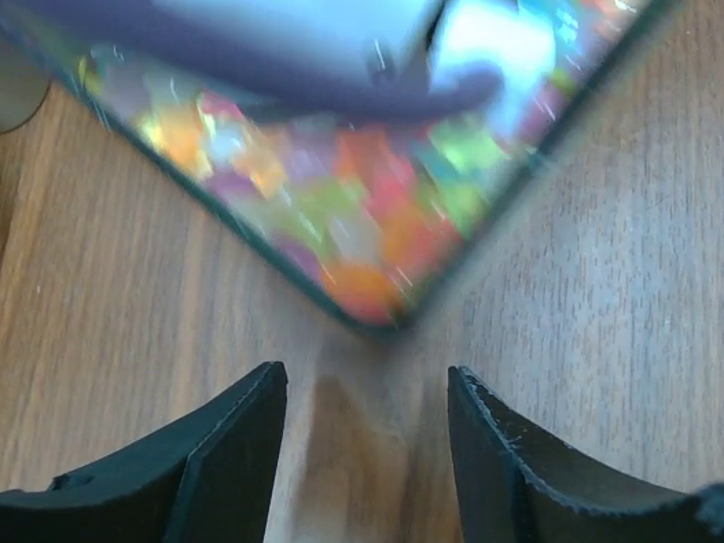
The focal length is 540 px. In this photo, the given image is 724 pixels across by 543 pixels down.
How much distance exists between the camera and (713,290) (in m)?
0.16

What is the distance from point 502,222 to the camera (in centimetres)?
17.9

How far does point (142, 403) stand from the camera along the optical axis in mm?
188

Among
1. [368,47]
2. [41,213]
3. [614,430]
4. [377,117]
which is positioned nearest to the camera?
[368,47]

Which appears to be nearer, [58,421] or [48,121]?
[58,421]

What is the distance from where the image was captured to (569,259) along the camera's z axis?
0.17 meters

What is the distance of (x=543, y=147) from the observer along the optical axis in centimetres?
18.2

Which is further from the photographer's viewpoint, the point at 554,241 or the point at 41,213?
the point at 41,213

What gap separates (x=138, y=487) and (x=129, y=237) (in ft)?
0.50

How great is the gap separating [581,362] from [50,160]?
0.21 metres

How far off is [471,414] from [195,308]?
0.389 ft

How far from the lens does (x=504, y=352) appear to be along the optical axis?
0.553ft

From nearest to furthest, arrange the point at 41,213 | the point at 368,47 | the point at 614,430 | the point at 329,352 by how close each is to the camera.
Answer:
the point at 368,47
the point at 614,430
the point at 329,352
the point at 41,213

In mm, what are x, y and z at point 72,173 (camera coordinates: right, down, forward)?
(-112, -38, 216)

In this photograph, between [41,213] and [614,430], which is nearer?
[614,430]

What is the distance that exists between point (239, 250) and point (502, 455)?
0.440ft

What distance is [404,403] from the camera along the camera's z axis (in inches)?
6.73

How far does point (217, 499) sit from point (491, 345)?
0.343 ft

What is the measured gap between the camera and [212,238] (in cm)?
19.8

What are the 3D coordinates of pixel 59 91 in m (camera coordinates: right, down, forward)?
(-0.122, -0.073, 0.226)

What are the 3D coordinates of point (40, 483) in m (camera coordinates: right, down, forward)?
(-0.111, 0.073, 0.188)

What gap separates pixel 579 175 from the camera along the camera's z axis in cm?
17.7

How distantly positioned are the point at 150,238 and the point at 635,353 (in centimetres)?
17.3
